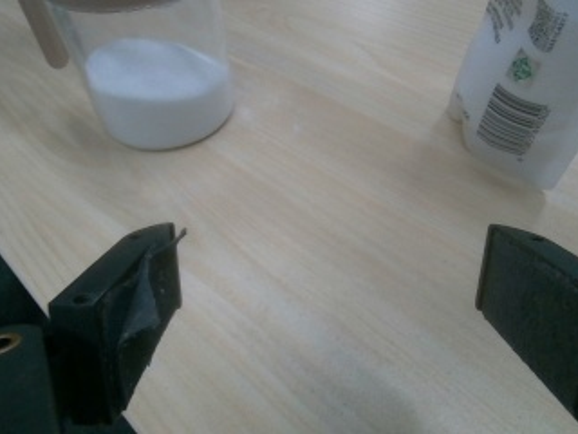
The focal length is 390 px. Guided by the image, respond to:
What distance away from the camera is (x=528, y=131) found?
0.173 metres

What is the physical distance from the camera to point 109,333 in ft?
0.214

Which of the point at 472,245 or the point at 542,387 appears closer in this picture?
the point at 542,387

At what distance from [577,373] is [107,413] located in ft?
0.269

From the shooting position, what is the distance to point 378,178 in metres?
0.201

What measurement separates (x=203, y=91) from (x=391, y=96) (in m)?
0.118

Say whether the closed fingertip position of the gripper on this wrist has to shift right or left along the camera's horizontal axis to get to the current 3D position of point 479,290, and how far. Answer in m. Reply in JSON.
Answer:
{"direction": "right", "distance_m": 0.039}

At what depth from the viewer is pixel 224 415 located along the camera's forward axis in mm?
132

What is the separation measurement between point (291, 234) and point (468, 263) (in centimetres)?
7.7

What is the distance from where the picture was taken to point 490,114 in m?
0.182

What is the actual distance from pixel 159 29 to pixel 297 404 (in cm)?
16.3

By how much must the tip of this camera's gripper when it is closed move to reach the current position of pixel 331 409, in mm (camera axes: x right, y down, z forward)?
(5, 58, 19)

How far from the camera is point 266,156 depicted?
21.5cm

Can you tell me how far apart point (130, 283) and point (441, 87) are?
0.792 ft

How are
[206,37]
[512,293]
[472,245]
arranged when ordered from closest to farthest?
[512,293], [472,245], [206,37]

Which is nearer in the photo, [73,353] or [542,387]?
[73,353]

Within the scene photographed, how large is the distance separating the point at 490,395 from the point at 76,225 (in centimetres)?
18.8

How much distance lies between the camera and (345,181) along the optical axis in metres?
0.200

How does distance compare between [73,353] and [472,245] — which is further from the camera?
[472,245]

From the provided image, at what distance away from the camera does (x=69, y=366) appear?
0.064m

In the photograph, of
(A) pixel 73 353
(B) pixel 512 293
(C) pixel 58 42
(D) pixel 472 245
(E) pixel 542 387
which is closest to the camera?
(A) pixel 73 353

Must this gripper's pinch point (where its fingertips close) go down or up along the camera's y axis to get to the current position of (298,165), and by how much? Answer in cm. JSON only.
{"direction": "up", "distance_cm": 3.4}

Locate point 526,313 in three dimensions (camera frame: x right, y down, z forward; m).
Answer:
(0.050, 0.020, 0.082)

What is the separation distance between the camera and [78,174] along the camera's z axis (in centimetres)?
21.2

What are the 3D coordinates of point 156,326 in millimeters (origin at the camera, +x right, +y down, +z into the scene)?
(-28, 23, 82)

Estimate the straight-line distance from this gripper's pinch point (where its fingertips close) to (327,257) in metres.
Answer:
0.060

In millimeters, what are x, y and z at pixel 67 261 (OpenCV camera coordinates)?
(-99, 20, 176)
